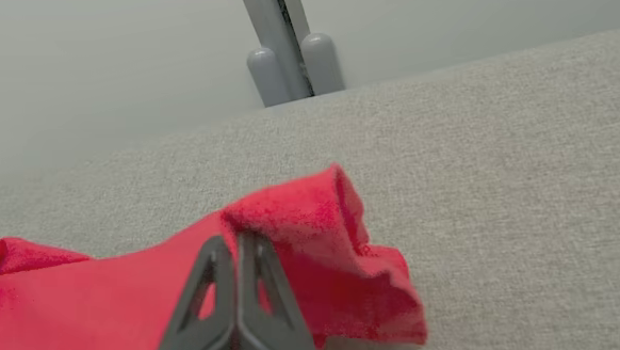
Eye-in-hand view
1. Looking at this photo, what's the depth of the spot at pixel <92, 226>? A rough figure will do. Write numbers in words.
Thirty-one centimetres
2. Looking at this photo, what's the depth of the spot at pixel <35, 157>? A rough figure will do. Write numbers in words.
Eighty centimetres
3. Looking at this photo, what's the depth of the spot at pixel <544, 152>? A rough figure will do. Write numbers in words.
Twenty-six centimetres
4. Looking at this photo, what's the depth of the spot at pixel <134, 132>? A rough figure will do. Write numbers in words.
Seventy-six centimetres
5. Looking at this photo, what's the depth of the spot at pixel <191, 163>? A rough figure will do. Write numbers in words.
Thirty-four centimetres
